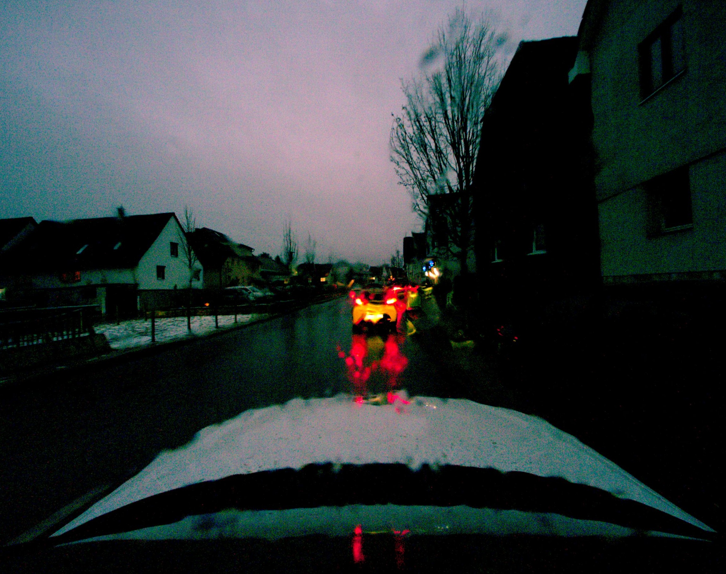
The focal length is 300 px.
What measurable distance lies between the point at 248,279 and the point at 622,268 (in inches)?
2005

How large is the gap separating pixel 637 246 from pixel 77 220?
44037 millimetres

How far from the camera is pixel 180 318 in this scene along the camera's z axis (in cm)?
1566

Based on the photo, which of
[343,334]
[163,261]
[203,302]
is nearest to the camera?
[343,334]

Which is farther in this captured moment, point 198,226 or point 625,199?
point 198,226

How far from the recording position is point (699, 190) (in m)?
4.99

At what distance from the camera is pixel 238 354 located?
700 centimetres

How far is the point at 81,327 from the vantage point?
683 centimetres

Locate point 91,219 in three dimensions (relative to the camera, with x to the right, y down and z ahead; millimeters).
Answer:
(-27973, -6860, 31411)

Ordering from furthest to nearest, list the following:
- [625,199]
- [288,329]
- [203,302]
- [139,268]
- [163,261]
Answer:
[163,261] → [139,268] → [203,302] → [288,329] → [625,199]

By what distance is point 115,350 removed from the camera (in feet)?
22.8

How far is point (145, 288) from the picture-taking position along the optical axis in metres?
27.0

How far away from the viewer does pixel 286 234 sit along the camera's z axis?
2365 cm

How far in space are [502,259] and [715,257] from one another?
867 centimetres

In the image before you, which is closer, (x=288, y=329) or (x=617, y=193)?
(x=617, y=193)

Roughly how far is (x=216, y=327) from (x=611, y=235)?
1279 cm

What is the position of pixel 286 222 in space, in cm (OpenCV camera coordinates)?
(-605, -497, 2347)

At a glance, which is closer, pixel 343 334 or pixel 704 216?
pixel 704 216

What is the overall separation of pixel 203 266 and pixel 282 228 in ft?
53.5

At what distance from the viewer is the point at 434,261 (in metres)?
28.0

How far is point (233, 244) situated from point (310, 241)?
2757cm

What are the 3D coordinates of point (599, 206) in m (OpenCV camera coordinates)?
(6.16, -2.07, 7.51)

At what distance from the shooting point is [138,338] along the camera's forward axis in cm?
980
